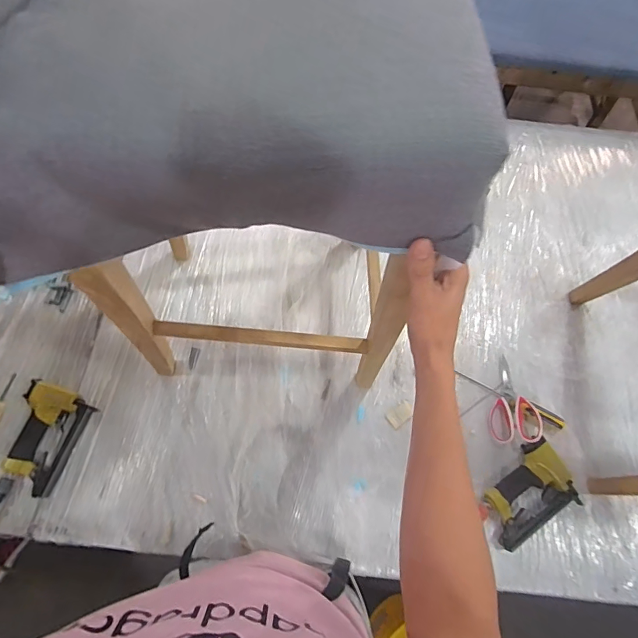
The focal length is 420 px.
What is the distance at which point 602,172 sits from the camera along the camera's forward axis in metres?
1.161

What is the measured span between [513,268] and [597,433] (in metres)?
0.401

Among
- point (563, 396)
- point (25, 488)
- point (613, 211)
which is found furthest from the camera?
point (613, 211)

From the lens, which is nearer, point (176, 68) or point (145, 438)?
point (176, 68)

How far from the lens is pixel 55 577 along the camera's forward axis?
131.7 cm

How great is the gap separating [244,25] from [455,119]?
17.0cm

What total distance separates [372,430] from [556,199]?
0.807m

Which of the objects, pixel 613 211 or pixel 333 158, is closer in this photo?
pixel 333 158

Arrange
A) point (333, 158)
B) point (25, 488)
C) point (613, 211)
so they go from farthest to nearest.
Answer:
point (613, 211) > point (25, 488) > point (333, 158)

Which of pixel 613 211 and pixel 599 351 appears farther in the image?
pixel 613 211

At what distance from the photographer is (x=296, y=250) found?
1.017 metres

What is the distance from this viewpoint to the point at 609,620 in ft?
3.830

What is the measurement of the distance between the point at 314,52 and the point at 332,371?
69.5cm

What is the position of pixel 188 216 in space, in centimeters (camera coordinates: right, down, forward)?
(-10.1, -8.1, 33.3)

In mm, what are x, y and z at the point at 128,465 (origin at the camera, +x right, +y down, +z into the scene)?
(-368, 285, 849)

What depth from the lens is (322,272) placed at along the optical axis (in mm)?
1004

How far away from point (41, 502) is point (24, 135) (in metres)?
0.784

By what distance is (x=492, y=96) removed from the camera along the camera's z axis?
11.62 inches

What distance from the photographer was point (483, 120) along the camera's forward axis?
0.924ft

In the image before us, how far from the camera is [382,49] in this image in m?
0.296

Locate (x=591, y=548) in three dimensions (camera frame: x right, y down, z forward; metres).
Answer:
(0.522, 0.437, 0.802)

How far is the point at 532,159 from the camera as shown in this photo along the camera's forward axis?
1172 millimetres

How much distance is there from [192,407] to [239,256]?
1.186 ft
